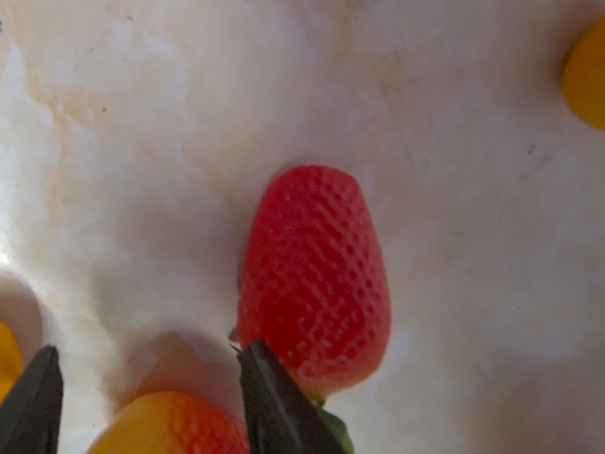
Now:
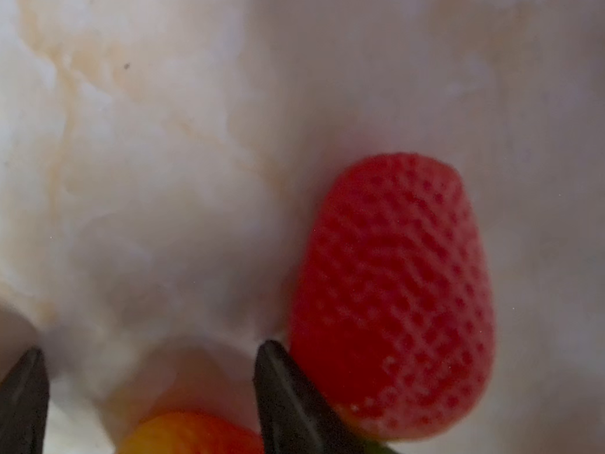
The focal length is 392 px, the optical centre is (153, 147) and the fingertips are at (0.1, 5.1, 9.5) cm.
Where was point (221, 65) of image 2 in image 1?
[174, 106]
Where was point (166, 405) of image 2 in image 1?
[153, 381]
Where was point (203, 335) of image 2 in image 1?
[177, 321]
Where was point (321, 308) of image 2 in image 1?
[256, 284]
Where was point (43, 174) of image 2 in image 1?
[45, 192]
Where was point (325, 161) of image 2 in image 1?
[261, 174]
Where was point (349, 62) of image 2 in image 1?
[270, 99]
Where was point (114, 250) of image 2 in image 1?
[102, 251]
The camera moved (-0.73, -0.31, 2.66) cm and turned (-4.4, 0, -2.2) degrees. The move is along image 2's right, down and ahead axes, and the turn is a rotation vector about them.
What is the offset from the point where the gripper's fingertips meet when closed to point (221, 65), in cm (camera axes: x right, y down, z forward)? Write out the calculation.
Same point in image 1: (174, 106)
Lens distortion: small
With the camera's turn undone = (174, 106) rotated by (4.4, 0, 2.2) degrees = (176, 76)
Parallax in x = 176 - 221 = -45 px
Pixels from centre = 176 - 153 = 23 px
Depth = (focal length · move right - pixels from centre · move ahead) / parallax = (392 · (-0.73) - 23 · 2.66) / (-45) = (-286.16 - 61.18) / (-45) = -347.34 / (-45) = 7.7 cm
Right of the camera = (x - centre x) · depth / focal length = (221 - 153) · 7.7 / 392 = 1.3 cm
Down from the camera = (y - centre y) · depth / focal length = (65 - 147) · 7.7 / 392 = -1.6 cm
From the fingertips = (right, down, depth) - fingertips = (1.3, -1.6, 7.7) - (0.1, 5.1, 9.5) = (1.2, -6.7, -1.8) cm
Between the fingers? no
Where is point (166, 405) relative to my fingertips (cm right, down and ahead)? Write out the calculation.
Same point in image 1: (153, 381)
Lens distortion: small
With the camera's turn undone = (153, 381) rotated by (4.4, 0, 2.2) degrees = (145, 342)
Parallax in y = 342 - 405 = -63 px
Pixels from centre = 342 - 147 = 195 px
Depth = (focal length · move down - pixels from centre · move ahead) / parallax = (392 · (-0.31) - 195 · 2.66) / (-63) = (-121.52 - 518.7) / (-63) = -640.22 / (-63) = 10.2 cm
Right of the camera ≈ 0.3 cm
Down from the camera ≈ 6.3 cm
From the fingertips = (right, down, depth) - fingertips = (0.3, 6.3, 10.2) - (0.1, 5.1, 9.5) = (0.2, 1.2, 0.7) cm
Between the fingers? maybe
